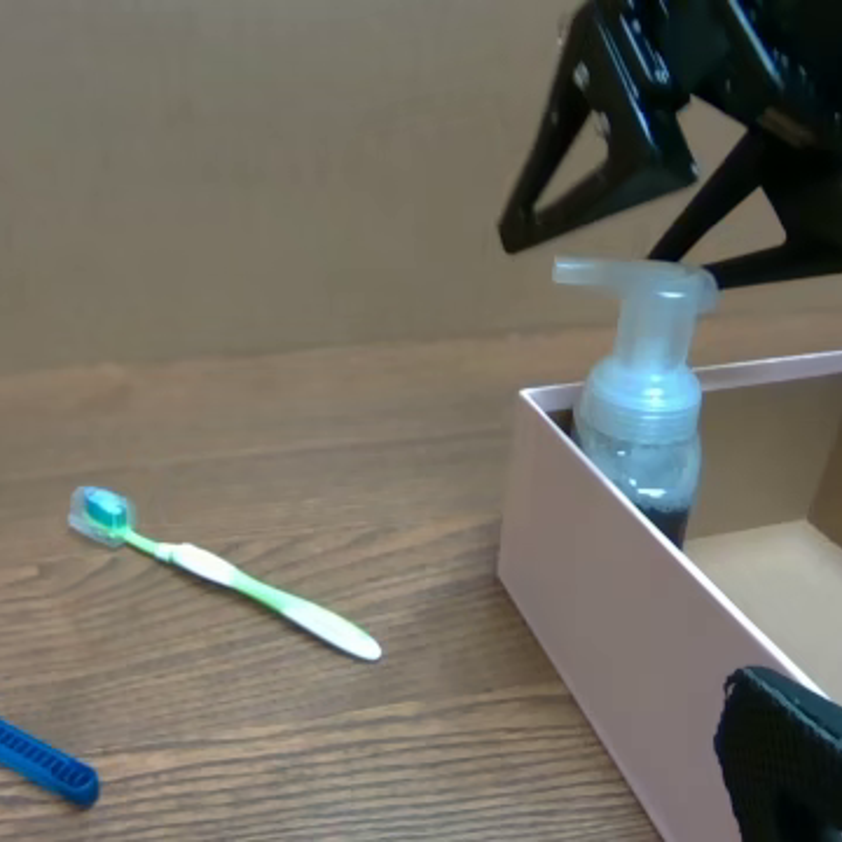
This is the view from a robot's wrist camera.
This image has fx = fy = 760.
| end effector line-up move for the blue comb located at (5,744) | 13 centimeters left, 16 centimeters down |
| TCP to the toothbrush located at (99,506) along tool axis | 26 centimeters |
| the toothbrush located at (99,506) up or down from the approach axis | Down |
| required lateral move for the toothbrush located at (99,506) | Left |
